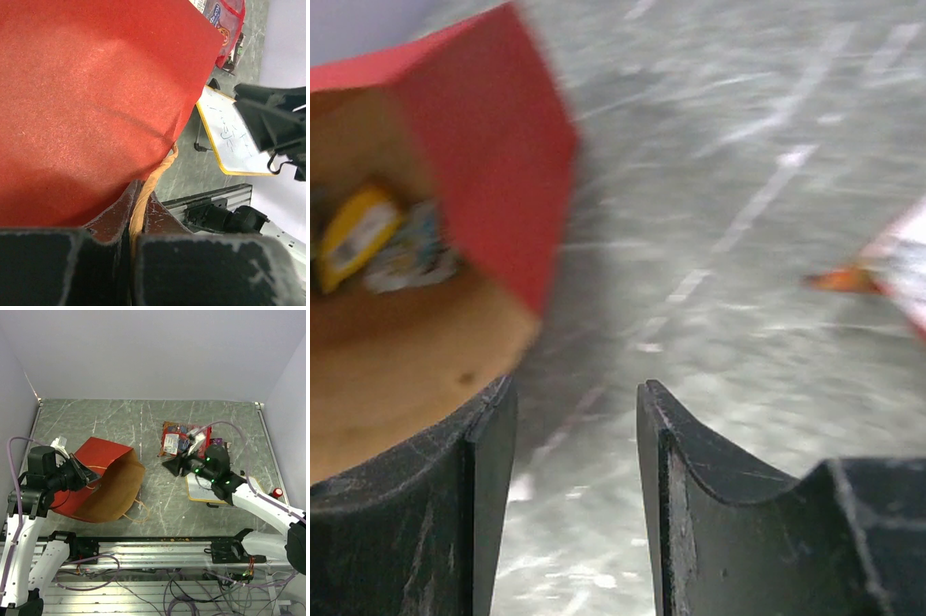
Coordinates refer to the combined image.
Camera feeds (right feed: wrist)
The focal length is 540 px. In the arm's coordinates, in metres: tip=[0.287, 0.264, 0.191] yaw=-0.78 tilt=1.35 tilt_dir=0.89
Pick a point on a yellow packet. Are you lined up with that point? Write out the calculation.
Yellow packet: pixel (355, 232)
Going straight down, the gripper lands at: (719, 484)
Gap right in the picture ≈ -0.294 m
Gap up in the picture ≈ 0.226 m
Picture right, in the arm's axes = (cos(yaw), sin(yaw)) = (cos(-0.78), sin(-0.78)) = (0.711, -0.703)
Picture up, in the arm's axes = (-sin(yaw), cos(yaw)) = (0.703, 0.711)
Move = gap right * picture right + gap up * picture up = -0.294 * (0.711, -0.703) + 0.226 * (0.703, 0.711) = (-0.050, 0.367) m
Target = tip + move = (0.287, 0.264) + (-0.050, 0.367) = (0.237, 0.631) m
Distance to move = sqrt((-0.050)^2 + 0.367^2) = 0.370 m
Lined up (within 0.02 m)? 0.370 >= 0.02, so no
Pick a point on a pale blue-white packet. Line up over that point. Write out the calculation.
Pale blue-white packet: pixel (418, 254)
Going straight down, the gripper lands at: (719, 484)
Gap right in the picture ≈ -0.241 m
Gap up in the picture ≈ 0.205 m
Picture right, in the arm's axes = (cos(yaw), sin(yaw)) = (cos(-0.78), sin(-0.78)) = (0.711, -0.703)
Picture up, in the arm's axes = (-sin(yaw), cos(yaw)) = (0.703, 0.711)
Move = gap right * picture right + gap up * picture up = -0.241 * (0.711, -0.703) + 0.205 * (0.703, 0.711) = (-0.027, 0.315) m
Target = tip + move = (0.287, 0.264) + (-0.027, 0.315) = (0.260, 0.579) m
Distance to move = sqrt((-0.027)^2 + 0.315^2) = 0.316 m
Already lined up (within 0.02 m)? 0.316 >= 0.02, so no
